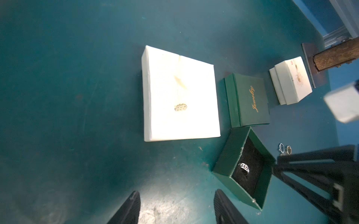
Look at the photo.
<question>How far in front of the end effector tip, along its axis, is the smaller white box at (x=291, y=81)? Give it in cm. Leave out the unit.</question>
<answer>20.2</answer>
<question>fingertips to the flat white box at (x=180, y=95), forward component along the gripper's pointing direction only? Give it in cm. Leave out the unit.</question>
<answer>6.5</answer>
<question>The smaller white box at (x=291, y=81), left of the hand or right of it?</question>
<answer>right</answer>
